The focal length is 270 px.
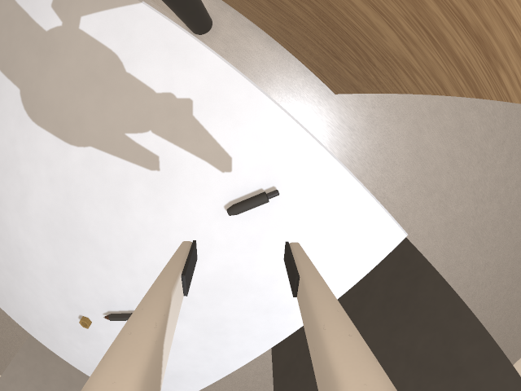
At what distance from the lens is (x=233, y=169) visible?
234 millimetres

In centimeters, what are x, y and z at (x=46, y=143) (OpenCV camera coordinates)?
(-22.1, -5.4, 21.7)

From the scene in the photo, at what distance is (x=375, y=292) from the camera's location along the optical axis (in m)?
0.663

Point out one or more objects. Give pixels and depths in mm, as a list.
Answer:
- nut (85, 322): 291 mm
- plug (252, 203): 235 mm

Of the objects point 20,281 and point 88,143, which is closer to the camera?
point 88,143

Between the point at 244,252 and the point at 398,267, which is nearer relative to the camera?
the point at 244,252

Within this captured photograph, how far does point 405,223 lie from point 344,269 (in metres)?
1.107

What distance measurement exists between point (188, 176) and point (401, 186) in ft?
3.728

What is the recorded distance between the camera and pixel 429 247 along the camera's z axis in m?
1.248

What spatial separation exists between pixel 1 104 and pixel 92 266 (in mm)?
224

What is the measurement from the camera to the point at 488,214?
47.24 inches

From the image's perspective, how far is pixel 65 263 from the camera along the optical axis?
0.267 m

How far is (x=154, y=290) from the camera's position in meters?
0.099

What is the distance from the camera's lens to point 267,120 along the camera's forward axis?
0.723 feet

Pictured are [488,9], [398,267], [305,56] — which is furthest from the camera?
[305,56]

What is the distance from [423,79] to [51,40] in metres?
0.529

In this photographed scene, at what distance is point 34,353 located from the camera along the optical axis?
0.879 m

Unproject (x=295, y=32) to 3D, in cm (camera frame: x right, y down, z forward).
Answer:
(10.5, -46.1, 67.3)
